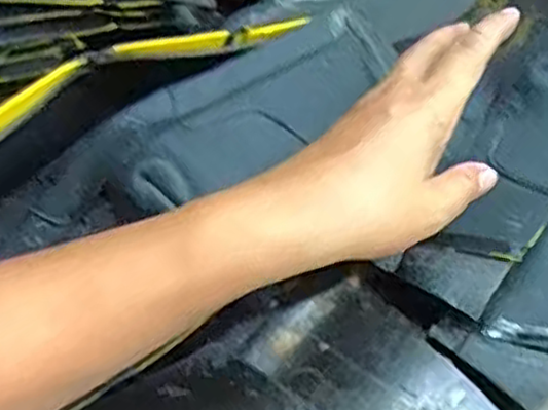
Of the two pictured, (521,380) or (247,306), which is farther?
(247,306)

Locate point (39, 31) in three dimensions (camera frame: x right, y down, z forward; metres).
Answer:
(-0.135, -0.101, 0.448)

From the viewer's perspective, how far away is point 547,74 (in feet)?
1.53

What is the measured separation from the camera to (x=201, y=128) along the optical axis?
0.41 meters

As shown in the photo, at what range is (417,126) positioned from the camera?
0.33m

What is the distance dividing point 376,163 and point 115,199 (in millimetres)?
135

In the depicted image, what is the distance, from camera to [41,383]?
0.30 m

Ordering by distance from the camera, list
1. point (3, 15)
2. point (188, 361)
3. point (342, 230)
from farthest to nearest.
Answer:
point (3, 15), point (188, 361), point (342, 230)

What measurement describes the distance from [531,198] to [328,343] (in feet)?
0.46

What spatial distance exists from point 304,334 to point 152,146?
12.9 cm

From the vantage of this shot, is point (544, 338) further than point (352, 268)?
No

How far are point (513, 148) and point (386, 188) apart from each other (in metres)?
0.17

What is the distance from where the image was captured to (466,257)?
0.40m

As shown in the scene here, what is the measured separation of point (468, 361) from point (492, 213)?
0.08 meters

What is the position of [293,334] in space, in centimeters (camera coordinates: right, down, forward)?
(1.1, 6.9, 41.4)

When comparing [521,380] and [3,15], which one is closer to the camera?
[521,380]

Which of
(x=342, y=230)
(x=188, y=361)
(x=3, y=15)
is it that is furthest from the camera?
(x=3, y=15)

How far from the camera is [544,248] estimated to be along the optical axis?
42.1 cm

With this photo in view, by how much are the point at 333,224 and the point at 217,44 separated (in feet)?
0.59

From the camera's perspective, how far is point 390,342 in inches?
16.05

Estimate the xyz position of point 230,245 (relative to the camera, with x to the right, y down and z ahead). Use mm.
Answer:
(-17, 15, 302)

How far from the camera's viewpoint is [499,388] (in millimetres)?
384

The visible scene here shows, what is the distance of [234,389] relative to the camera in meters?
0.37
